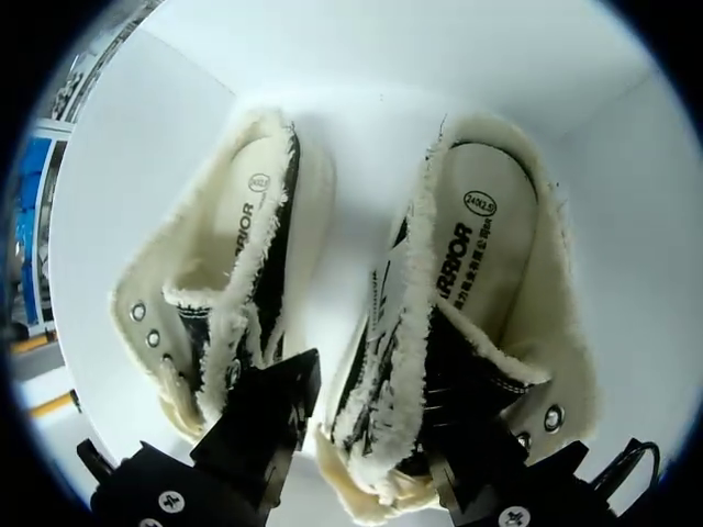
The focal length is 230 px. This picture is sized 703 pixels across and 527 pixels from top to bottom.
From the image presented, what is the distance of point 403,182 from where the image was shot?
0.133 metres

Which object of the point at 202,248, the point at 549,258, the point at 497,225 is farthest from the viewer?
the point at 202,248

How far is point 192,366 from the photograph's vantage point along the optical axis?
116mm

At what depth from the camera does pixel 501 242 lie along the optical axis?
100 mm

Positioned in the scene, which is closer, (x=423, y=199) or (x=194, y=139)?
(x=423, y=199)

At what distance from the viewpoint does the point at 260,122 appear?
0.361 feet

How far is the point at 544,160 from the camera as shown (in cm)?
11.6

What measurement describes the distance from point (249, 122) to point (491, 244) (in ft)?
0.506

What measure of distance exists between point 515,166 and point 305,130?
0.441ft

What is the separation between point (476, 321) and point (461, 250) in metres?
0.037

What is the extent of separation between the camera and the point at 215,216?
0.414ft

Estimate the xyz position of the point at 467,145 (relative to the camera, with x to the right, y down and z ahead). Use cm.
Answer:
(5.4, -6.2, 9.4)

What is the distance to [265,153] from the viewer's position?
11.9cm

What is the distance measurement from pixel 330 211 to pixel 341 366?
98mm

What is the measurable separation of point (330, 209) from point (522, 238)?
0.368 ft

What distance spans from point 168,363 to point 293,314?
8.7cm

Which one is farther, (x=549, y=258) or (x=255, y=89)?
(x=255, y=89)

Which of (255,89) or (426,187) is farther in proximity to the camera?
(255,89)

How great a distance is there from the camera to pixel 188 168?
0.139m

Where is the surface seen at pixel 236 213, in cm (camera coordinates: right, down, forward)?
(-7.5, -3.5, 12.6)

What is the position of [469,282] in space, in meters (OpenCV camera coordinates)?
(0.055, 0.006, 0.106)

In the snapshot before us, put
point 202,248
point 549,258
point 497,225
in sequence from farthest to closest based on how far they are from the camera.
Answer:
point 202,248, point 497,225, point 549,258

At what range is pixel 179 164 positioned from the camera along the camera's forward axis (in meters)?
0.135
